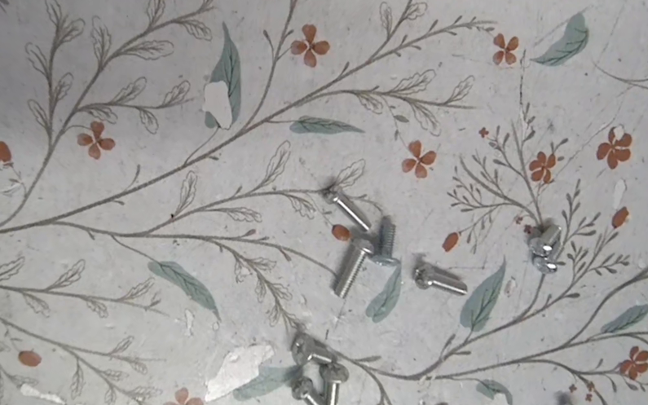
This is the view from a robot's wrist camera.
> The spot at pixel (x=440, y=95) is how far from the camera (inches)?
9.1 inches
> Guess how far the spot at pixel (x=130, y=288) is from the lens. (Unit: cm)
19.4 centimetres
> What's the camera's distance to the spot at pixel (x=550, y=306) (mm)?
261 millimetres
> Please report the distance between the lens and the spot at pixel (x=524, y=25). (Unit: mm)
241 millimetres
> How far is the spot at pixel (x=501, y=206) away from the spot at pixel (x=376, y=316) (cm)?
6.8 centimetres
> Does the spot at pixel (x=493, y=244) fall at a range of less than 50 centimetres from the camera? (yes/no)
yes
